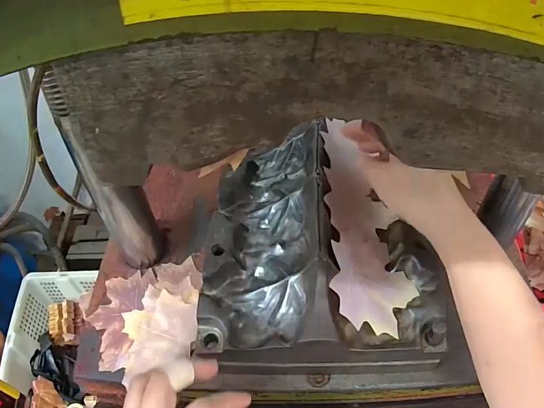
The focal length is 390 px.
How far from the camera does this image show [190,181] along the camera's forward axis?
0.482 m

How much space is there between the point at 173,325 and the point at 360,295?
0.179 m

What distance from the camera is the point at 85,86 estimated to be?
120mm

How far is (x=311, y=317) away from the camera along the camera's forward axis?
0.275 meters

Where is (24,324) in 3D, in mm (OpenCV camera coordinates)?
(-543, 230, 697)

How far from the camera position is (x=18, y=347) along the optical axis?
65.6 cm

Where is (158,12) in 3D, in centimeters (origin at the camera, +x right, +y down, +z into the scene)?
(-3.0, -4.8, 8.8)

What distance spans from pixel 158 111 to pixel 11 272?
3.779ft

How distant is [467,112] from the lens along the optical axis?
12.0 cm

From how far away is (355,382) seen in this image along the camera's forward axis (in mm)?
305

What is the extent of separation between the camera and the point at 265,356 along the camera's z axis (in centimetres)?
29.5

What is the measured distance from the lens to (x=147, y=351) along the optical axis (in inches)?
13.15

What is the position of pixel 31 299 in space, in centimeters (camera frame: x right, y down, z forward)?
(-53.7, 18.2, 72.7)

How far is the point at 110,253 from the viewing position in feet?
1.355
